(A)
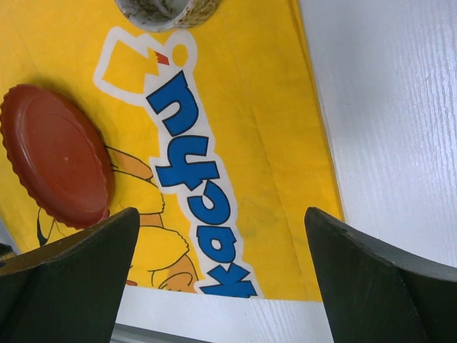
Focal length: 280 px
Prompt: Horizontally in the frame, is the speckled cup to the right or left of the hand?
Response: left

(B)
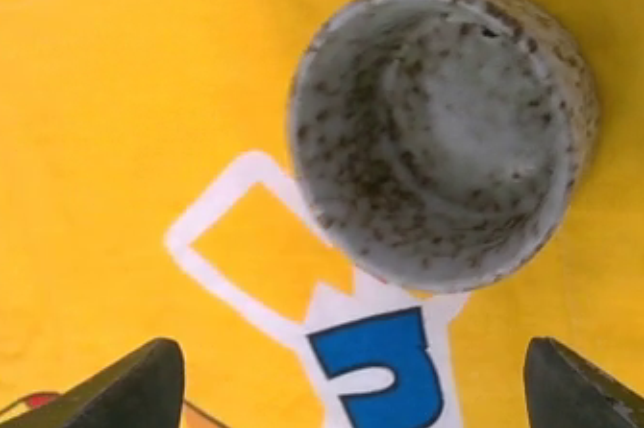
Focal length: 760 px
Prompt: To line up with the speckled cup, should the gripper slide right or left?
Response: right

